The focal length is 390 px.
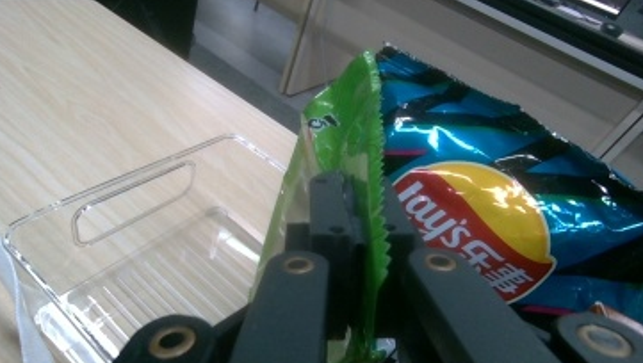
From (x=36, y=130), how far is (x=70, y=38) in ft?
0.605

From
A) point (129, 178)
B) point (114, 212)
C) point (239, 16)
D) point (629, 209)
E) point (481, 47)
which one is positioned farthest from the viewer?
point (239, 16)

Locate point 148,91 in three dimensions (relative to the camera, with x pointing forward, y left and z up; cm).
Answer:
(42.4, 19.2, 10.0)

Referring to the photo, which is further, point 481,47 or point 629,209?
point 481,47

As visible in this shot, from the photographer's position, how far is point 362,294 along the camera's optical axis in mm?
78

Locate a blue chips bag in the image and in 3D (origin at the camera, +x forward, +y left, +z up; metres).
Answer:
(504, 203), at (0.130, -0.061, -0.007)

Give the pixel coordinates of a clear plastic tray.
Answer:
(139, 248)

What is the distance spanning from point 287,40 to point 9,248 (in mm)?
2297

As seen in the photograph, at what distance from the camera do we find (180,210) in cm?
31.4

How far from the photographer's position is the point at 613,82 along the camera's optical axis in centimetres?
116.6

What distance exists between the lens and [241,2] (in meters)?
2.510

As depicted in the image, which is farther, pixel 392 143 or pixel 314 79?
pixel 314 79

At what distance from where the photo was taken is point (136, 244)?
27.9cm

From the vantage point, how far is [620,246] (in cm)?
11.8

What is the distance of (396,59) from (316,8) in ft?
4.966

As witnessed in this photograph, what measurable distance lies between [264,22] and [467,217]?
2.505m

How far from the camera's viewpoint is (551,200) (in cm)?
12.7

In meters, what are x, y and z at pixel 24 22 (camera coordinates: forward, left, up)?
(0.445, 0.353, 0.189)

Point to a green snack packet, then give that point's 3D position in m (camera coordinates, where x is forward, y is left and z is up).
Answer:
(332, 153), at (0.120, -0.003, 0.009)

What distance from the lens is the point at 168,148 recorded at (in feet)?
1.199
